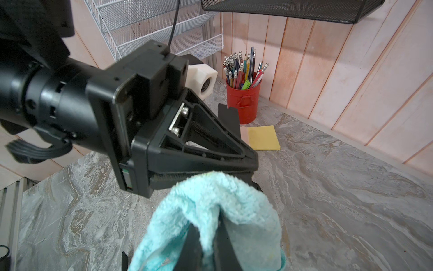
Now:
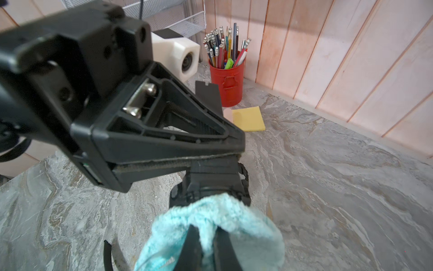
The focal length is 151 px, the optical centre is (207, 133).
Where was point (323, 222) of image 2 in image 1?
[343, 251]
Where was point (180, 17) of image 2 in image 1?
[198, 37]
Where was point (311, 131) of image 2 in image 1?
[328, 154]
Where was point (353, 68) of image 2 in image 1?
[372, 94]
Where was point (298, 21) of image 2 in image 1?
[314, 46]
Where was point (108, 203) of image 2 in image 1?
[125, 213]
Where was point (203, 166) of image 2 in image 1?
moved
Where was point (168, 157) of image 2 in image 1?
moved
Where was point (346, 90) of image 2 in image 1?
[363, 114]
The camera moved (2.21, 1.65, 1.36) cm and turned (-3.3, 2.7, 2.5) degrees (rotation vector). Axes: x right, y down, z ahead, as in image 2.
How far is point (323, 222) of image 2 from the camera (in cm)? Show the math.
Same point in image 1: (343, 251)
Lens distortion: small, but non-square pixels can throw off triangulation
Depth ≈ 25.8 cm
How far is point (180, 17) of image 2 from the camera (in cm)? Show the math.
Same point in image 1: (198, 37)
Lens distortion: small, but non-square pixels can throw off triangulation
Depth ≈ 53.6 cm
